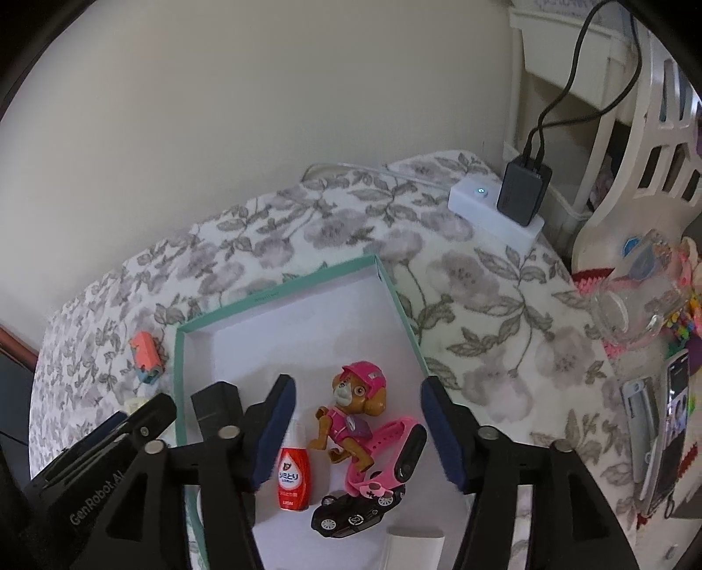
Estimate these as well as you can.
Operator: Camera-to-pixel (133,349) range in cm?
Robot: 26.6 cm.
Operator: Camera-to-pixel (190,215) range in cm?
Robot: 40.4 cm.
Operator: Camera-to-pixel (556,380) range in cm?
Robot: 18.6 cm.
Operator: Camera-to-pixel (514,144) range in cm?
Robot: 35.9 cm.
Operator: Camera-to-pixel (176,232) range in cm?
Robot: 39.8 cm.
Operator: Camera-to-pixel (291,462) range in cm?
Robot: 17.6 cm.
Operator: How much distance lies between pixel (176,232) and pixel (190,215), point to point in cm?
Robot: 4.0 cm.
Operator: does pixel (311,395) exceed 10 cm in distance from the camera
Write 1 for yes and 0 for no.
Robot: 1
